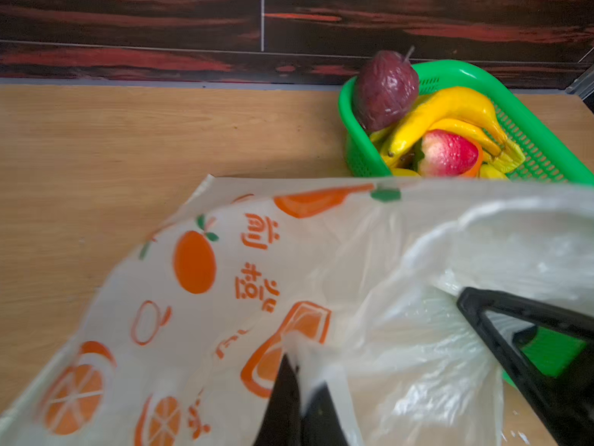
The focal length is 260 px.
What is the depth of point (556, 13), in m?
0.440
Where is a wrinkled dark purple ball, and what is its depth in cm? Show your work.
Location: (387, 85)
Endpoints: (360, 69), (405, 113)
Size in the image = sqrt((405 - 360)^2 + (113 - 69)^2) = 63 px
Real size: about 7.0 cm
Depth = focal length * real size / size in the image = 260 * 7.0 / 63 = 28.9 cm
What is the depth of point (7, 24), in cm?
35.6
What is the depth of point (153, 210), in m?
0.326
